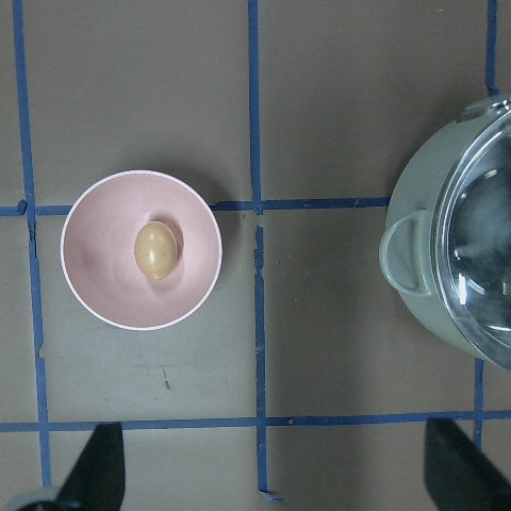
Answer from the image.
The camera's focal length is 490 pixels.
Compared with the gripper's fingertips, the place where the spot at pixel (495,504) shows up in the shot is lower.
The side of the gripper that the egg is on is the left.
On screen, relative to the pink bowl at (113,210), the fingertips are lower.
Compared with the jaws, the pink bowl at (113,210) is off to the left.
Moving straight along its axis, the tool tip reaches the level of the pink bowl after 350 mm.
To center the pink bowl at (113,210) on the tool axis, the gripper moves 136 mm to the left and 66 mm up.
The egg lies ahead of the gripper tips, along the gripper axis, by 328 mm.
